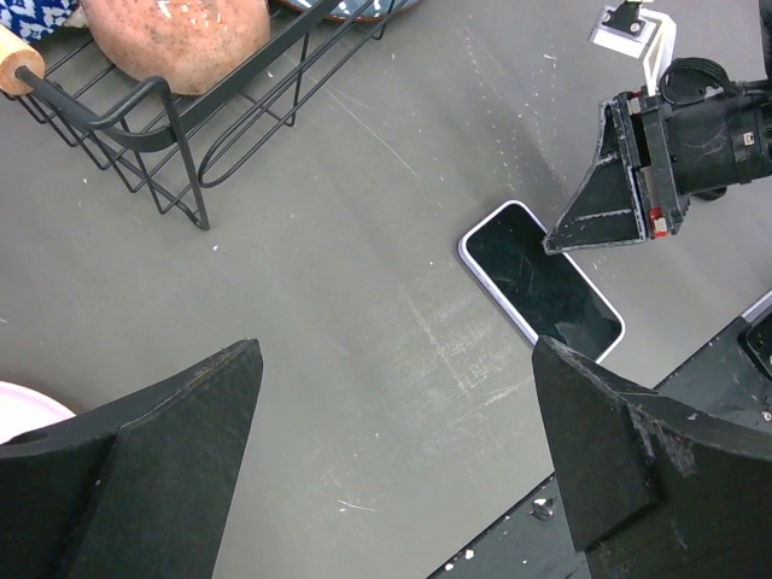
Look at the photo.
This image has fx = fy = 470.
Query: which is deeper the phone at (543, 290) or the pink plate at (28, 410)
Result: The farther one is the phone.
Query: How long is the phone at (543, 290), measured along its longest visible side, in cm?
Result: It's 15.2 centimetres long.
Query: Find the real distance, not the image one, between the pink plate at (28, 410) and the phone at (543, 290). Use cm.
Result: I'd say 37.3 centimetres.
